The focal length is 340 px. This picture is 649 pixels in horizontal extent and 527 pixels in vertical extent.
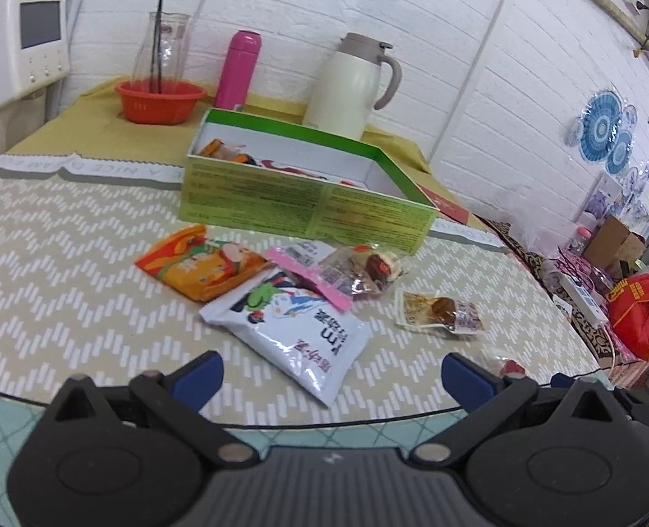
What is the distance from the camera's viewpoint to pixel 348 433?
7.63 inches

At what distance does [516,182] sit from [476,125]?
0.290 metres

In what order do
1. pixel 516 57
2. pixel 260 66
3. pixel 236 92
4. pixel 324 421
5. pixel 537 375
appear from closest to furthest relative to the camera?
1. pixel 324 421
2. pixel 537 375
3. pixel 236 92
4. pixel 260 66
5. pixel 516 57

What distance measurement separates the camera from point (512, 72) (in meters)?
0.726

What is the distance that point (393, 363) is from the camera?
257 mm

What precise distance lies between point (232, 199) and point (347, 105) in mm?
419

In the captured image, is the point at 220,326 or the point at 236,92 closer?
the point at 220,326

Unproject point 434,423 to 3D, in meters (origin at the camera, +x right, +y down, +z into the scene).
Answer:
(0.081, 0.117, 0.218)

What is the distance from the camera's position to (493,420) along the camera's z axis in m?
0.064

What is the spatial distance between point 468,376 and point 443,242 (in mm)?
398

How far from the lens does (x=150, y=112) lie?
1.592 ft

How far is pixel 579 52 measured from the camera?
0.688 meters

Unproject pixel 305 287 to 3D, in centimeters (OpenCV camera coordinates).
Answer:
(-1.4, 1.8, 25.5)

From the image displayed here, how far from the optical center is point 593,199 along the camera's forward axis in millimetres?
1107

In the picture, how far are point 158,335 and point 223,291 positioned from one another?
0.058m

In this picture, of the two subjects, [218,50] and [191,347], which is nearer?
[191,347]

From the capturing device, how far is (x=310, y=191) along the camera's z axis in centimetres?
32.3

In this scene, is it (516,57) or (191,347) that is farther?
(516,57)

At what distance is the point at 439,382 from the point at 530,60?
0.965 m

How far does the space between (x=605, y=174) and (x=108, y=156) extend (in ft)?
5.440

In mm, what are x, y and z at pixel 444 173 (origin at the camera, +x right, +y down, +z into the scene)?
(344, -263, 905)

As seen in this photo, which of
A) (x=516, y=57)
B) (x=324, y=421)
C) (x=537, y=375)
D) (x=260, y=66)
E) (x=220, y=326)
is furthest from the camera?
(x=516, y=57)

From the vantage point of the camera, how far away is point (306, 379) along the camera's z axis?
0.204 metres
